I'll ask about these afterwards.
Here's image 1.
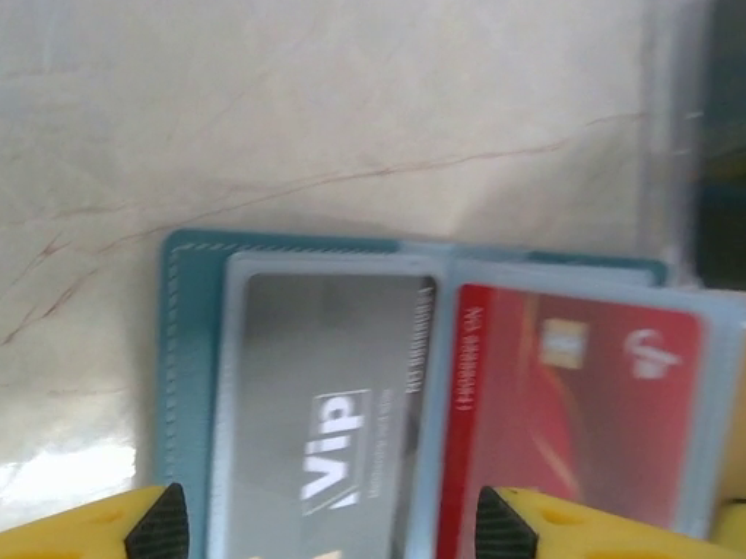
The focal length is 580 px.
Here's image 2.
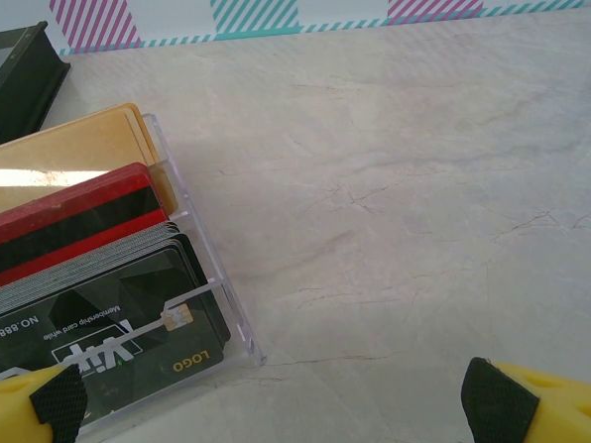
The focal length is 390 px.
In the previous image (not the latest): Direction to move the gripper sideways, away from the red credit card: left.
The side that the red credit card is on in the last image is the left.
